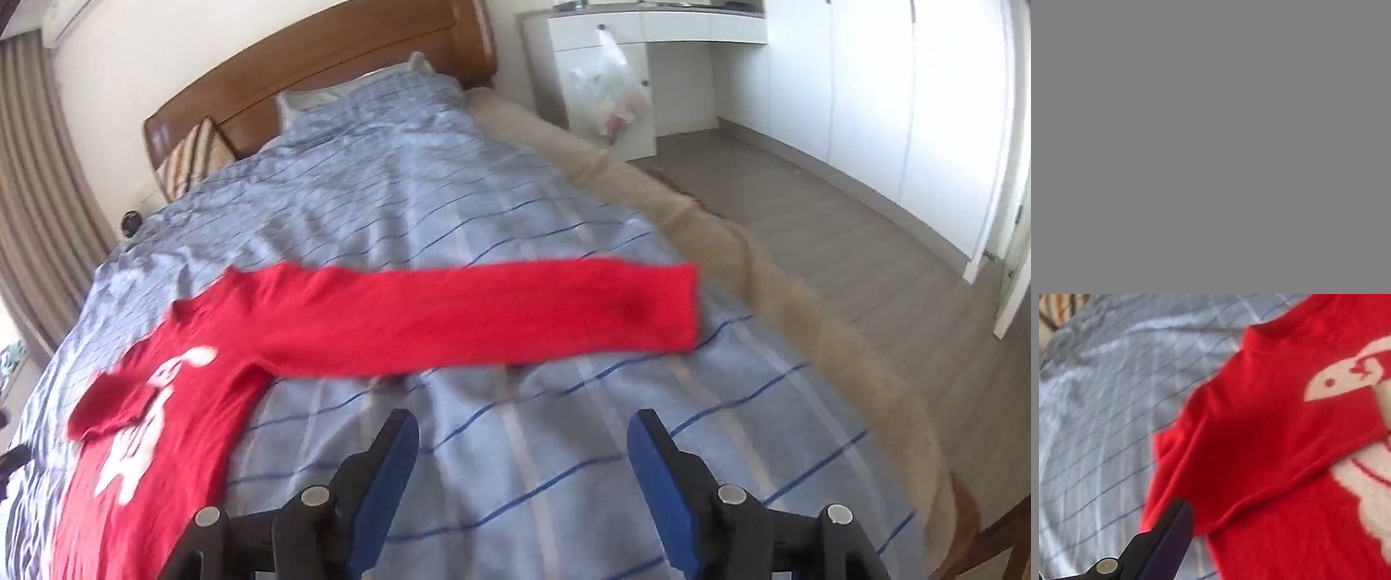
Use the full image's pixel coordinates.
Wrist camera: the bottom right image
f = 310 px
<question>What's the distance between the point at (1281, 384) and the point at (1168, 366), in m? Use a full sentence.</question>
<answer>Going straight from the point at (1281, 384) to the point at (1168, 366) covers 0.240 m.</answer>
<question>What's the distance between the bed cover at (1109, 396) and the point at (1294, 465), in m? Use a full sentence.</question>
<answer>Going straight from the bed cover at (1109, 396) to the point at (1294, 465) covers 0.438 m.</answer>
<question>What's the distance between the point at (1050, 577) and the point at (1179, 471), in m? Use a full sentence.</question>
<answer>Going straight from the point at (1050, 577) to the point at (1179, 471) covers 0.291 m.</answer>
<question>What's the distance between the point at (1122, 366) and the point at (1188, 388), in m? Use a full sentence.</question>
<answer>Going straight from the point at (1122, 366) to the point at (1188, 388) covers 0.283 m.</answer>
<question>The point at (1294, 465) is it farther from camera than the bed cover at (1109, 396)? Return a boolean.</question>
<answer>False</answer>
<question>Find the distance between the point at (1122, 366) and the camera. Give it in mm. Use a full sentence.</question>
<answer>The camera is separated from the point at (1122, 366) by 626 mm.</answer>
